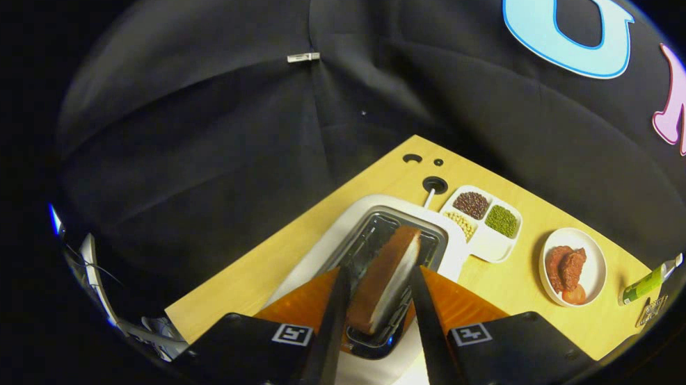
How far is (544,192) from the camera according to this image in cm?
40.1

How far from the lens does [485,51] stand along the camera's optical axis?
0.315m

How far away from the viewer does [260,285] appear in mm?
325

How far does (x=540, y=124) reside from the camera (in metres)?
0.326

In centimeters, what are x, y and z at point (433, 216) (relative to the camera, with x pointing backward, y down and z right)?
(-20.0, 2.7, 8.3)

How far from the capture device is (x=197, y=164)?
595mm

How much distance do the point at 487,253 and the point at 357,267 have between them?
258mm

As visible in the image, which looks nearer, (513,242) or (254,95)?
(513,242)

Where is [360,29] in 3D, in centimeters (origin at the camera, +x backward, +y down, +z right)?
(-48.7, -52.6, 2.0)

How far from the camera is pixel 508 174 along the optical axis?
0.461 metres

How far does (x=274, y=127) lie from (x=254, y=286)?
55.1cm

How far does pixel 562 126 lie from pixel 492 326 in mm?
499

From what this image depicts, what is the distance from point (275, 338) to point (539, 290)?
40.7cm

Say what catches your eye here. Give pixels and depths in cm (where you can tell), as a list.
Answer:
- green tube (640, 285)
- white toaster (351, 228): 20.2 cm
- white plate (591, 256)
- wooden table (261, 270): 34.6 cm

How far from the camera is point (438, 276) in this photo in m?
0.122

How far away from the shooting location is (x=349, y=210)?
0.216m

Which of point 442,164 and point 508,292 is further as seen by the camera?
point 442,164

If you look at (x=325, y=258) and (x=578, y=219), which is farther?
(x=578, y=219)
